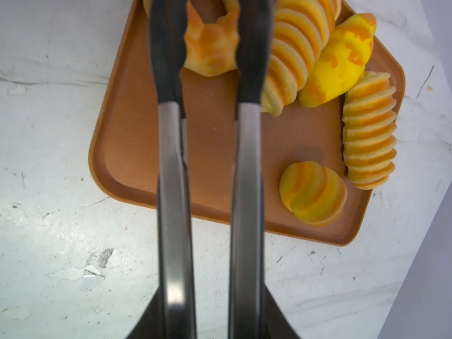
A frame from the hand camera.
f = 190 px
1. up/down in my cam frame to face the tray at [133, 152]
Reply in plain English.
To aim directly at the tray at [133, 152], the end effector must shift, in its own camera frame, up.
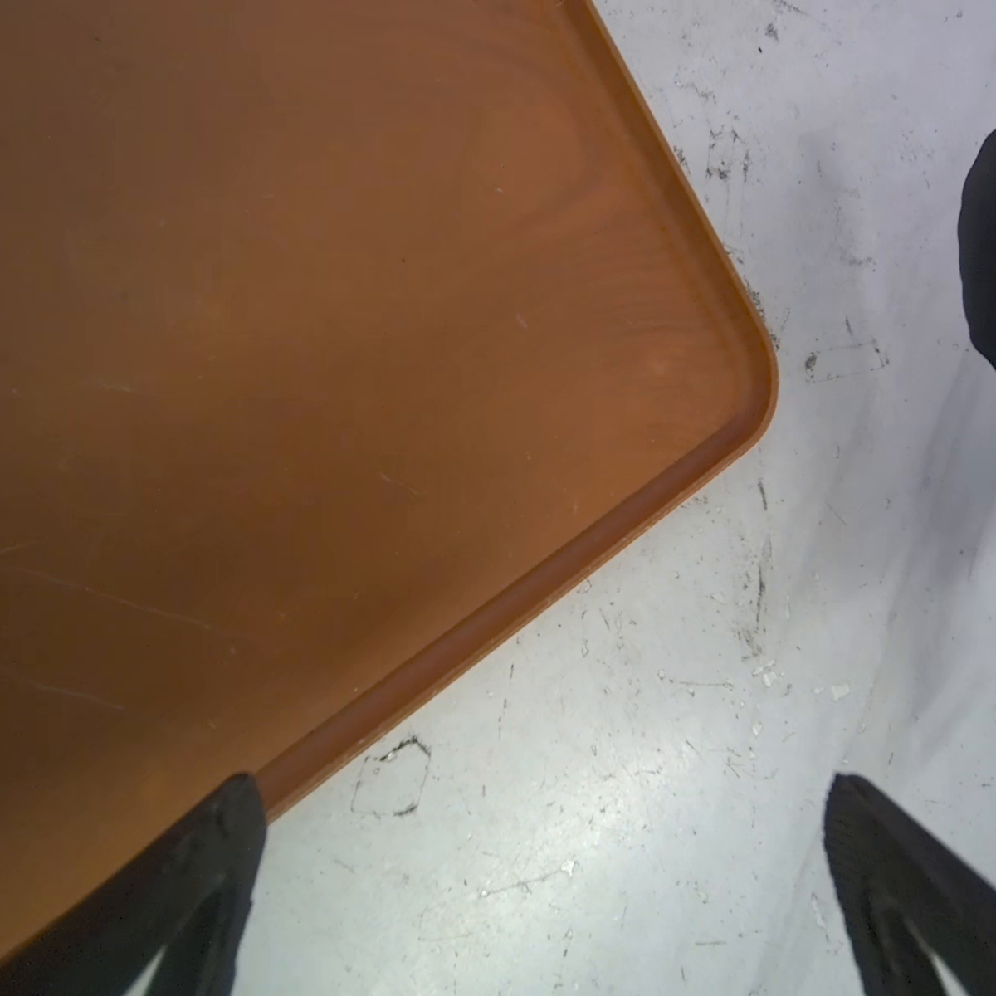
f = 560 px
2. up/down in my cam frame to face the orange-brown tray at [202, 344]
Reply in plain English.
To aim directly at the orange-brown tray at [202, 344], the end effector must shift, in its own camera frame, up.
